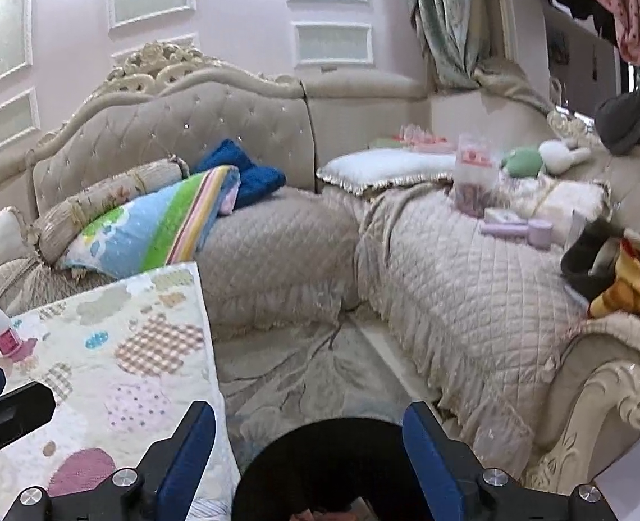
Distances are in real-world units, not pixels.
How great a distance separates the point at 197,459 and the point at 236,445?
2.772 feet

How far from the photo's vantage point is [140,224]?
1.022 m

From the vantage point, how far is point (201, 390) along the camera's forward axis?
1.116 feet

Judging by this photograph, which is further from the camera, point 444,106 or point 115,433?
point 444,106

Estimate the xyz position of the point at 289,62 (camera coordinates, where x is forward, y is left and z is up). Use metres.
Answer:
(1.697, 0.151, 1.108)

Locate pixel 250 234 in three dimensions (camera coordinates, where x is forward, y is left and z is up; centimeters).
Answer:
(113.3, 22.7, 8.8)

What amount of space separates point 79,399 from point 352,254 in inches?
39.58

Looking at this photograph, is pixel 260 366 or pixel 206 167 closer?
pixel 260 366

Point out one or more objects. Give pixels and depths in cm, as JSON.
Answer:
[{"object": "quilted table", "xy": [121, 370], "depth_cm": 36.9}]

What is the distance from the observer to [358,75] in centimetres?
174.2

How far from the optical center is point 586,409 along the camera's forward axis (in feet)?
1.337

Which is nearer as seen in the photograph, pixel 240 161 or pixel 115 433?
pixel 115 433

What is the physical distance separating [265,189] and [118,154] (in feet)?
2.423

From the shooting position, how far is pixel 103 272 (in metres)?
0.956

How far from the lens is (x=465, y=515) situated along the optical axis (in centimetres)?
5.8

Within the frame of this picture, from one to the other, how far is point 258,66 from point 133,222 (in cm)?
116.0

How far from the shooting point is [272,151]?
5.259 feet

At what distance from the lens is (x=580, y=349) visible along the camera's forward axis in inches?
17.21
